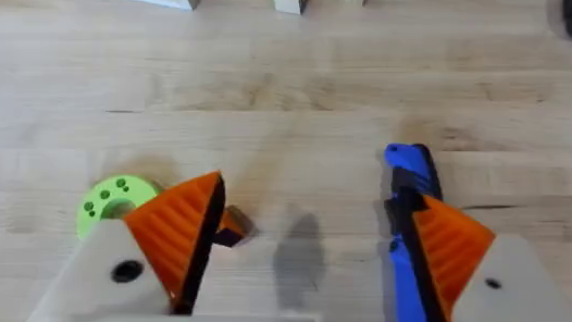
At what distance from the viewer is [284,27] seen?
46.5 cm

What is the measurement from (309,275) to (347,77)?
0.709 feet

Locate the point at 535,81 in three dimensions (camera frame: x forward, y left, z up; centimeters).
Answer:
(41.7, -26.9, 8.6)

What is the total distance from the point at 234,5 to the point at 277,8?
2.12 inches

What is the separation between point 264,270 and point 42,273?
0.226 meters

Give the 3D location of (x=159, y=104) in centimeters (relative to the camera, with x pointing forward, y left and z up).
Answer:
(45.3, 14.1, 6.2)

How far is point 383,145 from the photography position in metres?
0.415

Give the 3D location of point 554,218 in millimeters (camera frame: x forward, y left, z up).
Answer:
(377, -263, -56)

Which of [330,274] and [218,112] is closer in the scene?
[330,274]

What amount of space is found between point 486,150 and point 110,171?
0.398 meters

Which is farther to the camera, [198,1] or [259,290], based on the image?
[198,1]

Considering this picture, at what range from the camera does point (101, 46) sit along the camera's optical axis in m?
0.482

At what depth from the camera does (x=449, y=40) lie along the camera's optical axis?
0.440 m

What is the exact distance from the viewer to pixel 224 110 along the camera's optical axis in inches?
17.45

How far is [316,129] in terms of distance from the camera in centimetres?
42.7

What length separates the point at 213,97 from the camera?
0.449 metres

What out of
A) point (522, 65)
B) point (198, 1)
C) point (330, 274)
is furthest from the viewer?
point (198, 1)

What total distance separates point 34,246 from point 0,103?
0.176 meters

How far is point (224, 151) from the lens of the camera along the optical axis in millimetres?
430

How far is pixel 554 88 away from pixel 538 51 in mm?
46

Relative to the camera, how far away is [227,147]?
16.97 inches

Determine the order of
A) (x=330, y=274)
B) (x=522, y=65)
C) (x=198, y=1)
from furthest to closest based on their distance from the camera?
(x=198, y=1), (x=522, y=65), (x=330, y=274)
